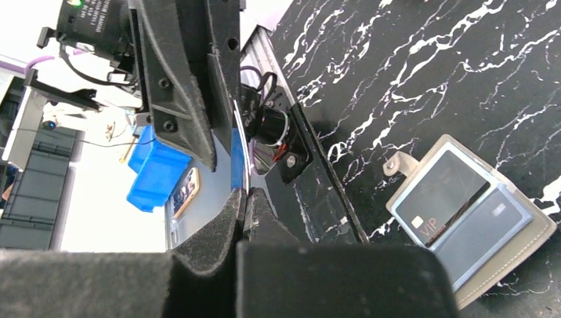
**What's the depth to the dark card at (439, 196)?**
About 337 millimetres.

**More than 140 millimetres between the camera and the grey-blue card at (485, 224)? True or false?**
True.

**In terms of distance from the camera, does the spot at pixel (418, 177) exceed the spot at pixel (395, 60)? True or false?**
False.

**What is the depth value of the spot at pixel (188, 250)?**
About 78 millimetres.

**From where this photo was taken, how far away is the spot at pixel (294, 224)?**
About 519 millimetres.

